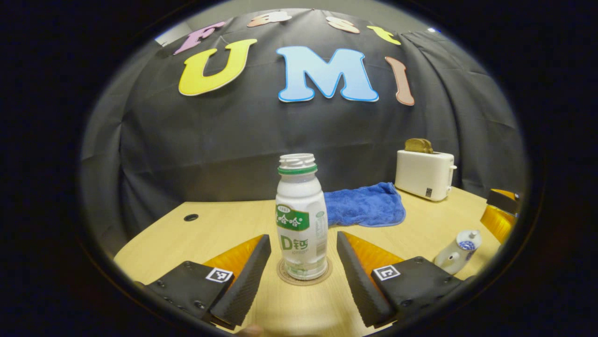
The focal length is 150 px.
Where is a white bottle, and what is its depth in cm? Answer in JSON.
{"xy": [301, 219], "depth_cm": 13.8}
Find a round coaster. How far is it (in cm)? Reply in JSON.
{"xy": [304, 282], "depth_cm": 16.8}
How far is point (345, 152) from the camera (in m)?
0.49
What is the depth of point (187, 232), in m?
0.30
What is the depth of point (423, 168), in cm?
39.9
